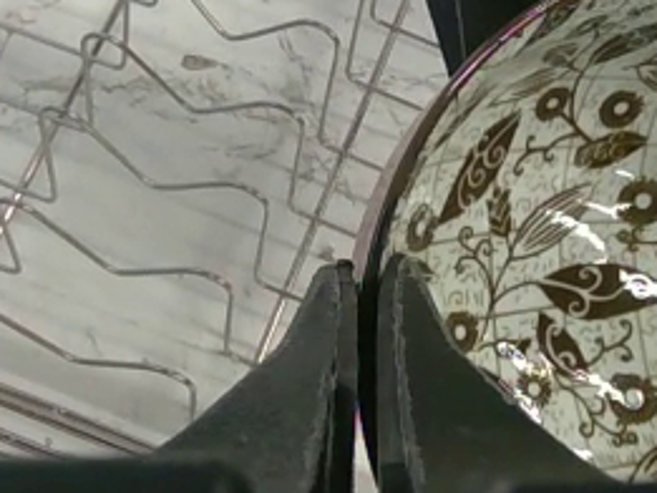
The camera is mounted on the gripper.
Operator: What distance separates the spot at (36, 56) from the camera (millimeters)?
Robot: The spot at (36, 56) sits about 419 mm away.
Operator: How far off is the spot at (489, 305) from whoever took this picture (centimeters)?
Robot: About 19.0 cm from the camera.
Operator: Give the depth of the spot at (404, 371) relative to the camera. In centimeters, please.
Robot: I'd estimate 10.1 cm.
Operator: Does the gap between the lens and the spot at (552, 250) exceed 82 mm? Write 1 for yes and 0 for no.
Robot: 1
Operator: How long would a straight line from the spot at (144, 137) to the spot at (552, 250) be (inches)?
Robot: Somewhere around 10.0 in.
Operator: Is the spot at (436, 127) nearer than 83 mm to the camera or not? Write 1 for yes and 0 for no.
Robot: 0
